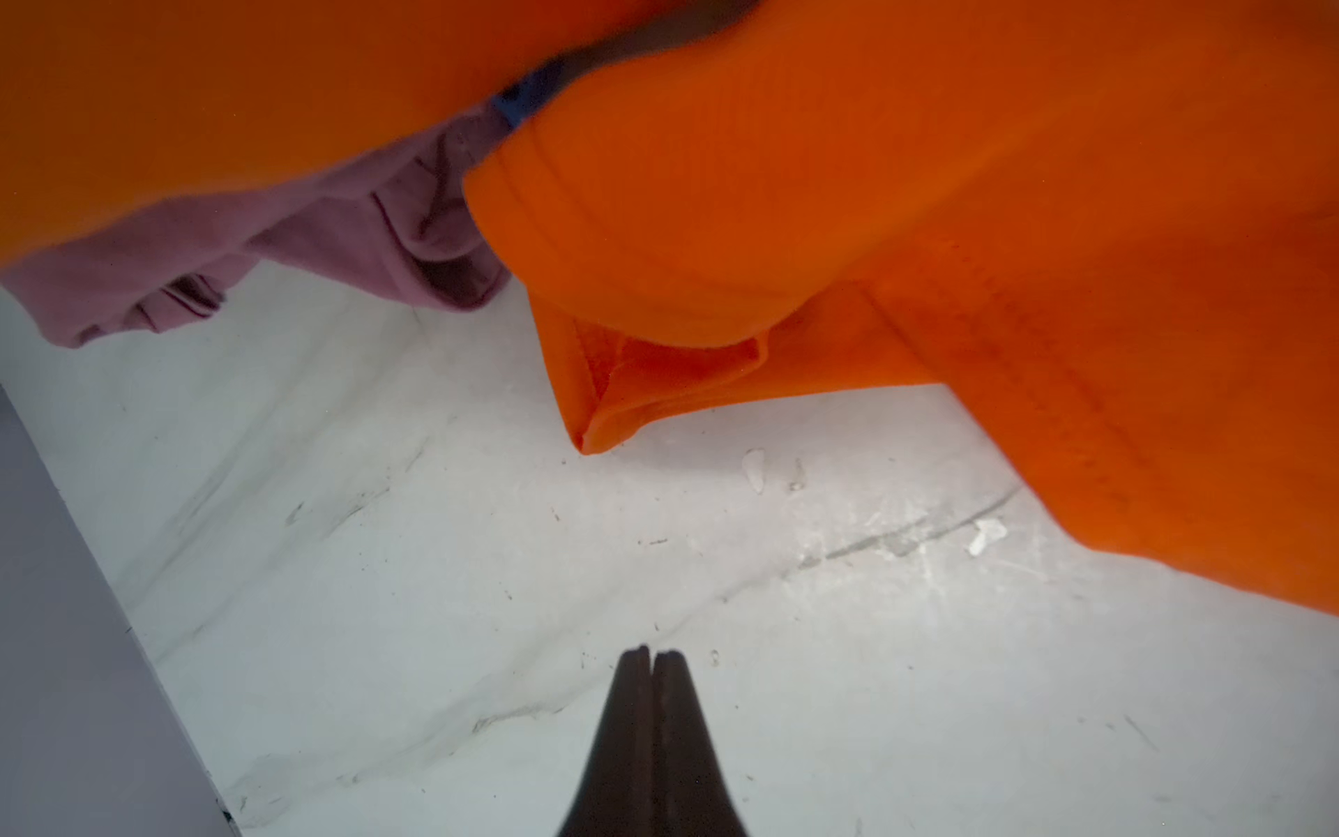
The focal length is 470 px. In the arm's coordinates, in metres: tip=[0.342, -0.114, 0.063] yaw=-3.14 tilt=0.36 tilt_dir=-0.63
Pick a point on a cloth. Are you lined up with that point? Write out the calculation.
Cloth: pixel (374, 224)
Spot straight below the gripper: (704, 559)
Error right in the picture ≈ -0.074 m
Error up in the picture ≈ 0.084 m
Picture right, in the arm's axes = (cos(yaw), sin(yaw)) = (cos(-3.14), sin(-3.14)) = (-1.000, -0.002)
Picture up, in the arm's axes = (-sin(yaw), cos(yaw)) = (0.002, -1.000)
Move = error right · picture right + error up · picture up = -0.074 · (-1.000, -0.002) + 0.084 · (0.002, -1.000) = (0.074, -0.084) m
Goal = tip + move = (0.342, -0.114) + (0.074, -0.084) = (0.416, -0.198) m
Length of the move = √(0.074² + (-0.084)²) = 0.112 m
Lined up (within 0.02 m)? 0.112 ≥ 0.02, so no
